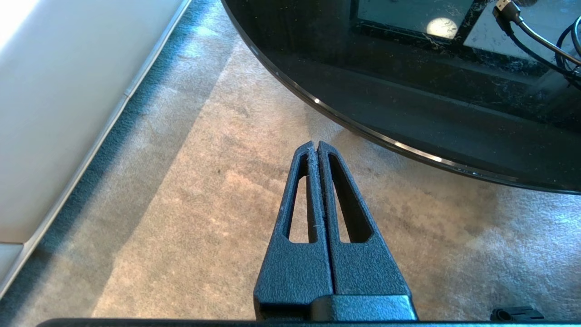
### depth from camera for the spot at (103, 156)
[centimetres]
approximately 84.4 cm

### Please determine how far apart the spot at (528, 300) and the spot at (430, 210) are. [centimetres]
approximately 25.1 cm

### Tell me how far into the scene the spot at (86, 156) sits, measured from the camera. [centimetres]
approximately 69.7 cm

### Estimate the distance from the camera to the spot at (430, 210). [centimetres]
approximately 67.2 cm

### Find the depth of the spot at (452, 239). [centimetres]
approximately 64.6 cm

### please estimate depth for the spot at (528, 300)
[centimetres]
approximately 59.1 cm

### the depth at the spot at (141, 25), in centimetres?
approximately 69.4 cm

